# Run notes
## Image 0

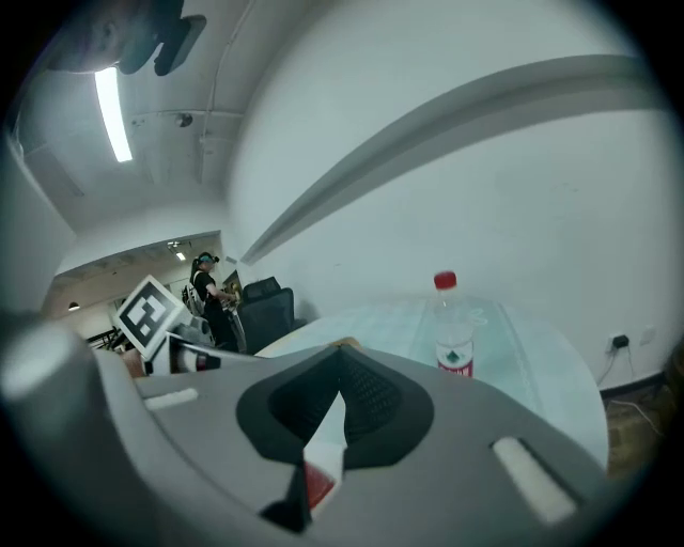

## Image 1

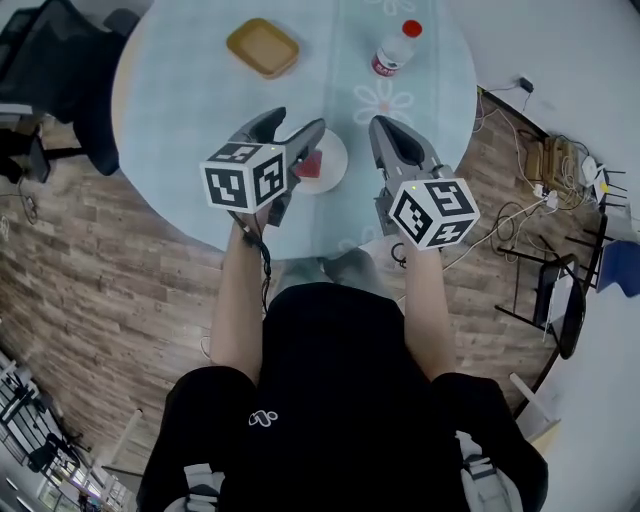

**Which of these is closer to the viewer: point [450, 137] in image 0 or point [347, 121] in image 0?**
Point [450, 137] in image 0.

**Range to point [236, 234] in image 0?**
2343 millimetres.

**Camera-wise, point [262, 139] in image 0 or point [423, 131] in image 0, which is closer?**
Point [423, 131] in image 0.

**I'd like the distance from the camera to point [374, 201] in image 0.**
816 millimetres.

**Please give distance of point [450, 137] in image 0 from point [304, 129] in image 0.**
815 millimetres.

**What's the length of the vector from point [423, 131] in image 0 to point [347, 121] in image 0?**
359 millimetres.

